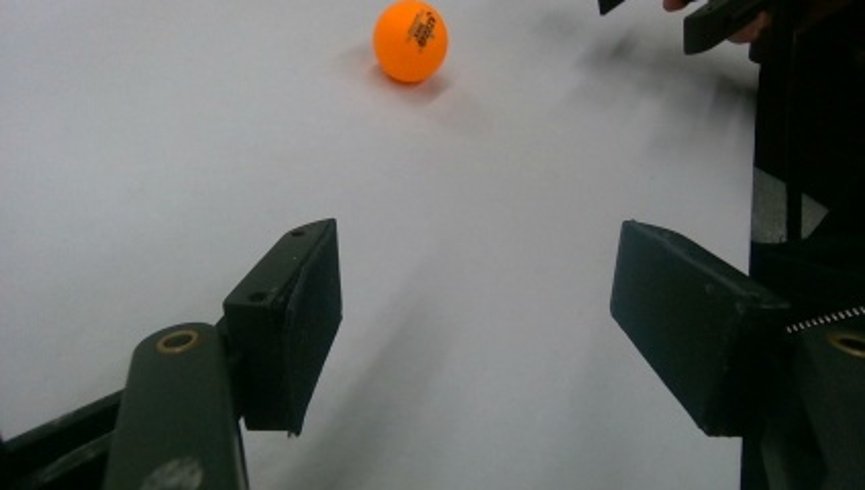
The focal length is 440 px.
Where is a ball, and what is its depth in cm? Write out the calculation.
Pixel: (409, 37)
Endpoints: (374, 42), (447, 42)
Size in pixels = 447 - 374 = 73 px
Actual size ≈ 3.8 cm
Distance from the camera = focal length · actual size / size in pixels = 440 · 3.8 / 73 = 22.9 cm
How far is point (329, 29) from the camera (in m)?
0.264
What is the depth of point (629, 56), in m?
0.332
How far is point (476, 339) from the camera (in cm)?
16.0
